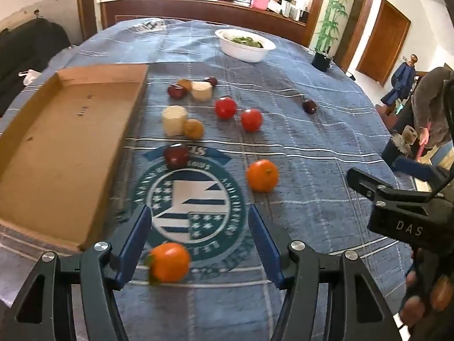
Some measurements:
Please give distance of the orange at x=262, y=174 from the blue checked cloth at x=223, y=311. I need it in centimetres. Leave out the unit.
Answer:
14.0
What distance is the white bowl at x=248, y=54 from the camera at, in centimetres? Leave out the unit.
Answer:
39.2
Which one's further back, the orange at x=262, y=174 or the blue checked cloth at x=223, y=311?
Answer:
orange
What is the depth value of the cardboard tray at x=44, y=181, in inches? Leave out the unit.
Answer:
7.2
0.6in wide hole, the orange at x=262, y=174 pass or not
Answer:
No
